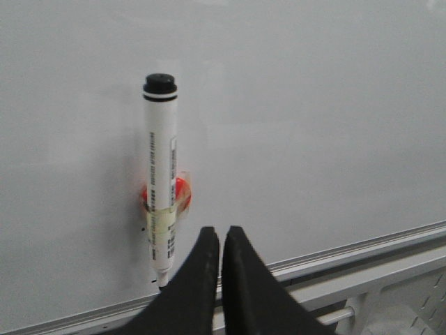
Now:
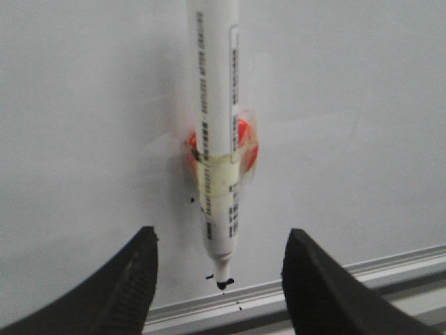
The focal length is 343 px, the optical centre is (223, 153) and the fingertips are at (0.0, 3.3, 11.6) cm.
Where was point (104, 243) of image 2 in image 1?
[78, 264]
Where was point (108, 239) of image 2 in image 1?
[80, 261]
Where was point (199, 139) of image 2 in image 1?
[149, 198]
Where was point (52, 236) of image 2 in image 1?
[40, 264]
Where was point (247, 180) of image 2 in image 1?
[182, 217]
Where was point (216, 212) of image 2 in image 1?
[159, 243]
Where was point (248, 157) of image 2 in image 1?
[183, 203]
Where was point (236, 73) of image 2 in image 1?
[174, 161]
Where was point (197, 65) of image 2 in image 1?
[149, 158]
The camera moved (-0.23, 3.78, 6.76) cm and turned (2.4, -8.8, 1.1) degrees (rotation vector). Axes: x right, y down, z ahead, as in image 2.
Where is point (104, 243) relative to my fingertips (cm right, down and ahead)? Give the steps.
In image 1: (78, 264)
Lens distortion: small
Corrected for the turn = (78, 264) rotated by (-2.4, 8.8, -1.1) degrees = (137, 276)
Shift in x = 137 - 104 = 33 px
Pixels from centre = 137 - 223 = -86 px
Depth = (focal length × move right - pixels from centre × move ahead) / shift = (343 × (-0.23) - (-86) × 6.76) / 33 = (-78.89 - (-581.36)) / 33 = 502.47 / 33 = 15.2 cm
Right of the camera = (x - centre x) × depth / focal length = (104 - 223) × 15.2 / 343 = -5.3 cm
Down from the camera = (y - centre y) × depth / focal length = (243 - 153) × 15.2 / 343 = 4.0 cm
Offset = (right, down, depth) - fingertips = (-5.3, 4.0, 15.2) - (0.0, 3.3, 11.6) = (-5.3, 0.7, 3.6) cm
Would closing now pinch that exact spot? no
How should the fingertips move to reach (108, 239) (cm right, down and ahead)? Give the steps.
In image 1: (80, 261)
Lens distortion: small
Corrected for the turn = (80, 261) rotated by (-2.4, 8.8, -1.1) degrees = (139, 273)
Shift in y = 273 - 239 = 34 px
Pixels from centre = 273 - 153 = 120 px
Depth = (focal length × move down - pixels from centre × move ahead) / shift = (343 × 3.78 - 120 × 6.76) / 34 = (1296.54 - 811.2) / 34 = 485.34 / 34 = 14.3 cm
Right of the camera = (x - centre x) × depth / focal length = (108 - 223) × 14.3 / 343 = -4.8 cm
Down from the camera = (y - centre y) × depth / focal length = (239 - 153) × 14.3 / 343 = 3.6 cm
Offset = (right, down, depth) - fingertips = (-4.8, 3.6, 14.3) - (0.0, 3.3, 11.6) = (-4.8, 0.3, 2.7) cm
Would closing now pinch that exact spot? no
